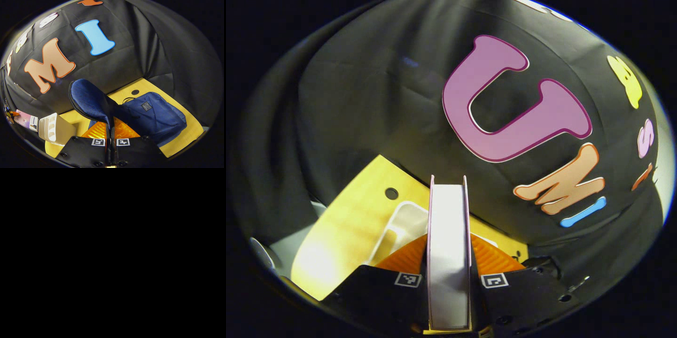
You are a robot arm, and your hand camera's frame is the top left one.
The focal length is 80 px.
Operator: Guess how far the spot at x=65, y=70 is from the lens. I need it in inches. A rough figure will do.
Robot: 15 in.
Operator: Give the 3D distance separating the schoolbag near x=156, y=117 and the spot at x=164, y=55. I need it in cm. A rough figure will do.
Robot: 53 cm.
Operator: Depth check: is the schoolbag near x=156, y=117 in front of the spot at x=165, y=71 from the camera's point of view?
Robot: Yep.
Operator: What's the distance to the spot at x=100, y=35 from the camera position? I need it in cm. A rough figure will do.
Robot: 34 cm.
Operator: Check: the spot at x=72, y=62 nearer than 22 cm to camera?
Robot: Nope.
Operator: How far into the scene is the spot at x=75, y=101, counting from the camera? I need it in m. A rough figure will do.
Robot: 0.10 m.
